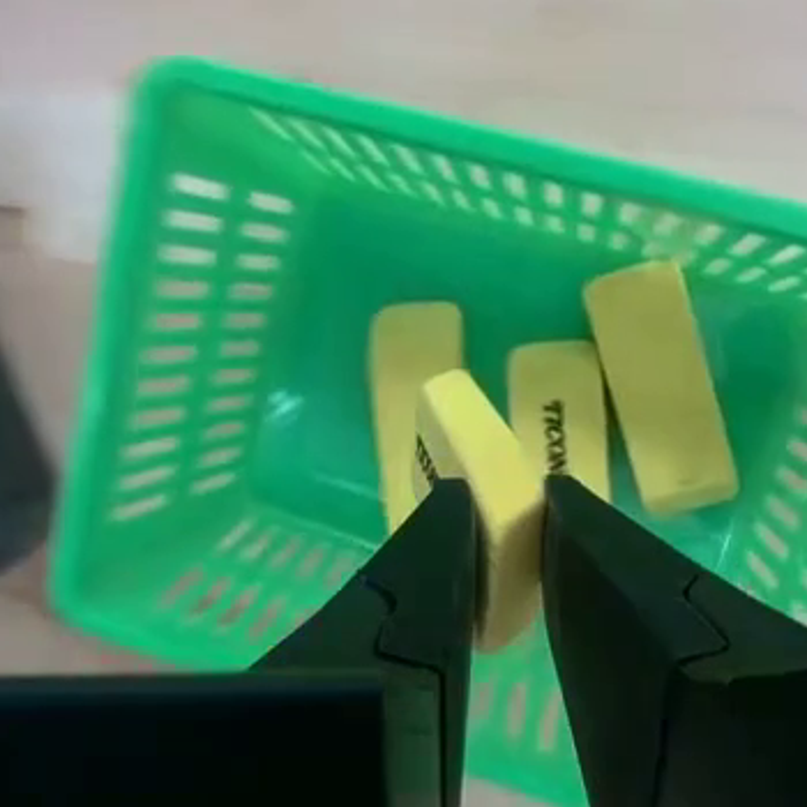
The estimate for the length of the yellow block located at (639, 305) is 5.8 centimeters.
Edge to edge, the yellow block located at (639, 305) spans 2.3 centimeters.
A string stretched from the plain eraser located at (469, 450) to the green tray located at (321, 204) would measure 10.1 centimeters.
